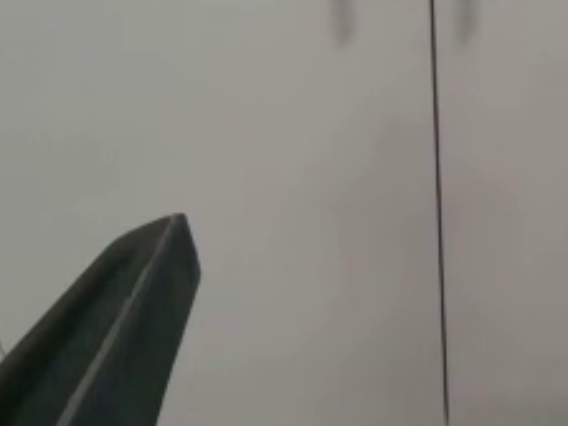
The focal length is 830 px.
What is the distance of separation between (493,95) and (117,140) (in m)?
0.276

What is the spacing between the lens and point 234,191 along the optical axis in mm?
653

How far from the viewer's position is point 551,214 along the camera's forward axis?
614 millimetres

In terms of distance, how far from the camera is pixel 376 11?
0.553m

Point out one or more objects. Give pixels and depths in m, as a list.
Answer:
- cupboard doors [143,64]: 0.607 m

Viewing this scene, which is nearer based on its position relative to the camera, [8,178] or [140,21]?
[140,21]

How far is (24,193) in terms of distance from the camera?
0.688 meters

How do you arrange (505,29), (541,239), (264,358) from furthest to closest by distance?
(264,358) > (541,239) > (505,29)

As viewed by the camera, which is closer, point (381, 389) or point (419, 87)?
point (419, 87)

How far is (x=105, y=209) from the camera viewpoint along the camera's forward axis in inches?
26.87

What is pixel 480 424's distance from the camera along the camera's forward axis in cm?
75.9

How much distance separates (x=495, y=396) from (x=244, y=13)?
0.404 metres

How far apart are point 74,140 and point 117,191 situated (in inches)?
1.91

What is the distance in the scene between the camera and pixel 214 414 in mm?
802

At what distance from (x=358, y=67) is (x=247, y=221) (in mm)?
161

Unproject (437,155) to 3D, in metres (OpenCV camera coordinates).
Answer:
(0.114, -0.042, 0.605)

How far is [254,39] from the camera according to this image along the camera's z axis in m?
0.580

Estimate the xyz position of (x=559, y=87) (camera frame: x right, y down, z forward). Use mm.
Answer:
(190, -87, 556)
